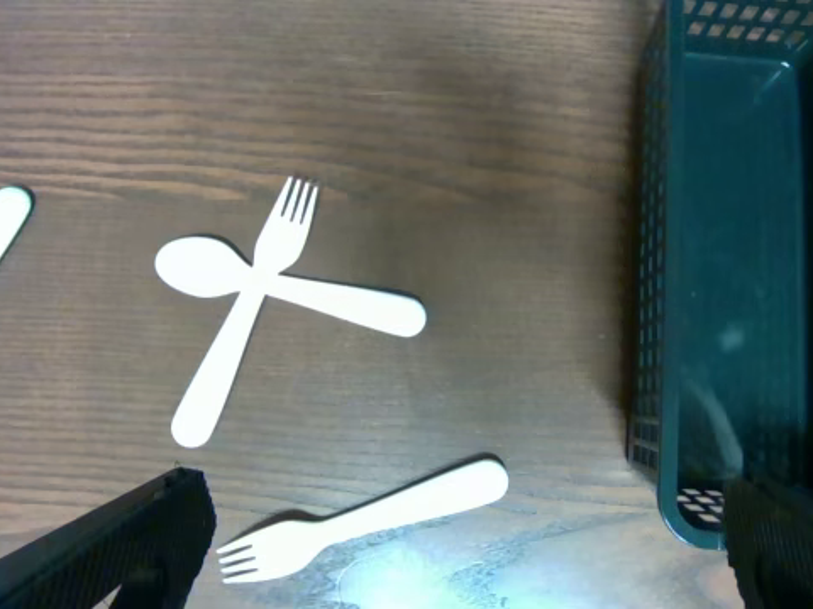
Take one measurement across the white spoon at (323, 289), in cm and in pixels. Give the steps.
True size: about 15.9 cm
Opposite edges: (156, 258), (424, 309)
Apparent size = sqrt((424 - 156)^2 + (309 - 258)^2) = 273 px
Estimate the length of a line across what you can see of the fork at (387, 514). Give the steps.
True size: about 16.0 cm
Opposite edges: (223, 569), (507, 474)
Apparent size = sqrt((507 - 223)^2 + (569 - 474)^2) = 299 px
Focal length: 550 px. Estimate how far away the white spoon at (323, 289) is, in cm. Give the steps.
Depth = focal length * true size / apparent size = 550 * 15.9 / 273 = 32.0 cm
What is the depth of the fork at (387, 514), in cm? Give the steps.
Depth = focal length * true size / apparent size = 550 * 16.0 / 299 = 29.4 cm
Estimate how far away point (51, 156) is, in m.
0.33
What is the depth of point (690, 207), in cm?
33.3
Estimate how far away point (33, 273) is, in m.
0.32
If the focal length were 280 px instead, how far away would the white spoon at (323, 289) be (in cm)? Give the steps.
Depth = focal length * true size / apparent size = 280 * 15.9 / 273 = 16.3 cm
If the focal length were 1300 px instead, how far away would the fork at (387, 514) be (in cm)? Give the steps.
Depth = focal length * true size / apparent size = 1300 * 16.0 / 299 = 69.6 cm
